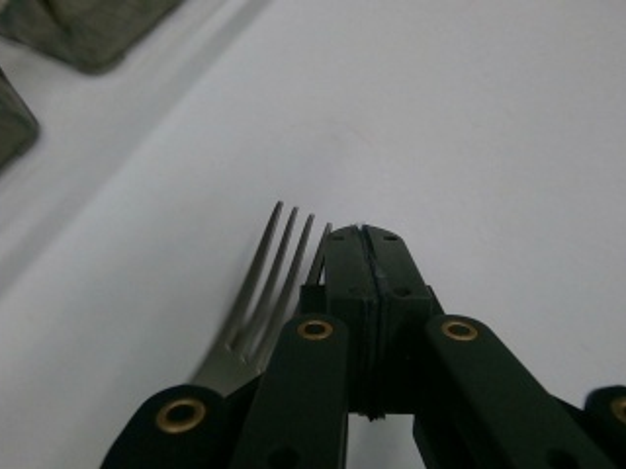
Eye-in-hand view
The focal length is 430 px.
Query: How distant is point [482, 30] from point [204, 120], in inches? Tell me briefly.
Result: The straight-line distance between point [204, 120] and point [482, 30] is 5.1 in.
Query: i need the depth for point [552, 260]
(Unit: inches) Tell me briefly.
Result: In this image, the depth of point [552, 260] is roughly 5.2 in.
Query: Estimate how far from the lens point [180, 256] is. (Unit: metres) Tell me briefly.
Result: From the viewpoint of this photo, point [180, 256] is 0.129 m away.
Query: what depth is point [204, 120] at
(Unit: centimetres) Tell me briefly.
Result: Point [204, 120] lies at roughly 15.6 cm from the camera.
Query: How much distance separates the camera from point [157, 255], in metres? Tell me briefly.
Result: From the viewpoint of this photo, point [157, 255] is 0.129 m away.
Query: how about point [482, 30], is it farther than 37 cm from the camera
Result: Nope.
